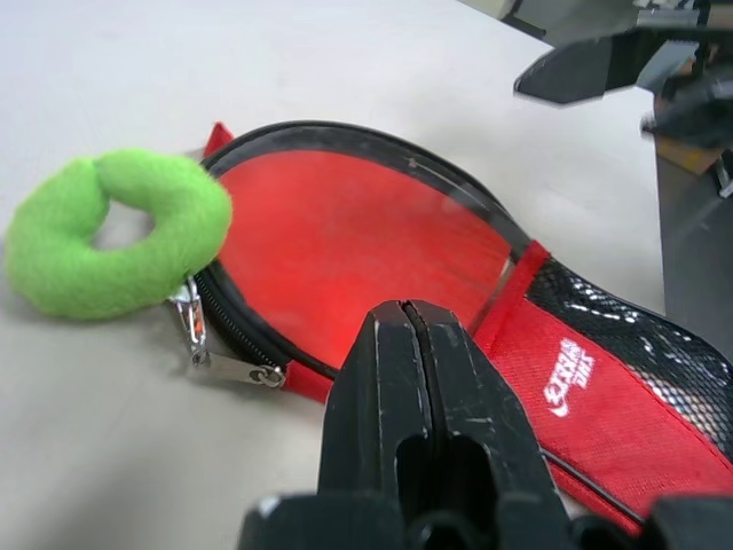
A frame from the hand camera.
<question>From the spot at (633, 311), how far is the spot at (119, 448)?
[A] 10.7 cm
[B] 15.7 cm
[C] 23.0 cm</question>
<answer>[C] 23.0 cm</answer>
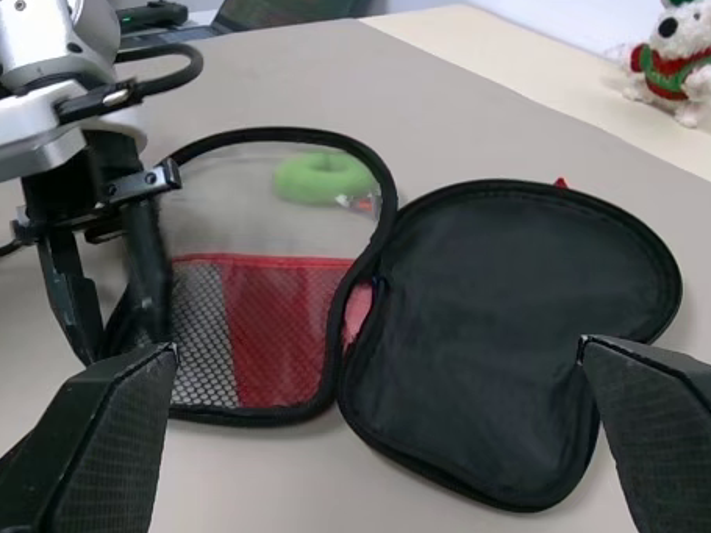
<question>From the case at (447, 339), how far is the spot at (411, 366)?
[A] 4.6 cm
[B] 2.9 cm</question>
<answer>[B] 2.9 cm</answer>
